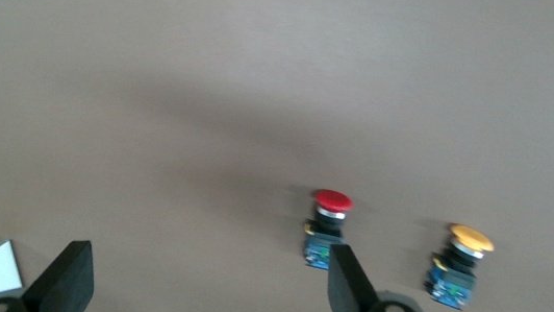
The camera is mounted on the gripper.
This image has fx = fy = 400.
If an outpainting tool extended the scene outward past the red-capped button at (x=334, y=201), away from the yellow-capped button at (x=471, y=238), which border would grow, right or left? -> left
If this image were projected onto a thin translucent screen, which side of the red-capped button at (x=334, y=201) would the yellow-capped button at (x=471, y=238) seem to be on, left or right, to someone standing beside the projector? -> right
